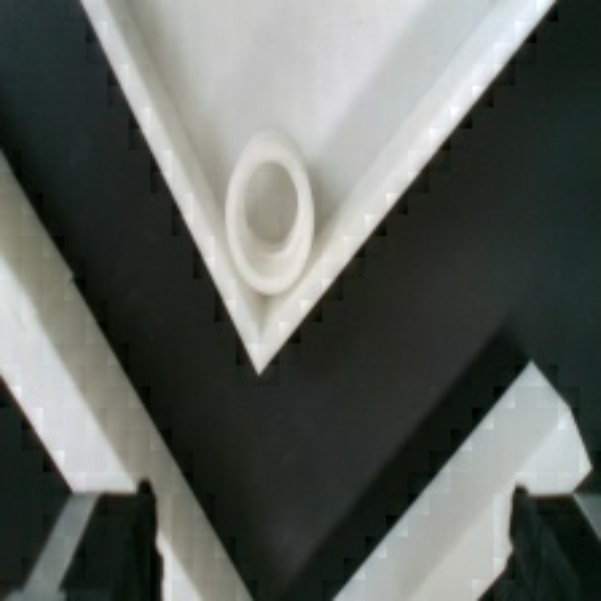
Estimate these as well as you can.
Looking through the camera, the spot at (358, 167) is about 18 cm away.
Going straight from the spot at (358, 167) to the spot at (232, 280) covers 6 cm.
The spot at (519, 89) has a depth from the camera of 18 cm.
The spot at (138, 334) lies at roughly 19 cm from the camera.
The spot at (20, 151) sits 18 cm from the camera.
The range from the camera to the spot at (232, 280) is 16 cm.
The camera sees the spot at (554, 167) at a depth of 19 cm.
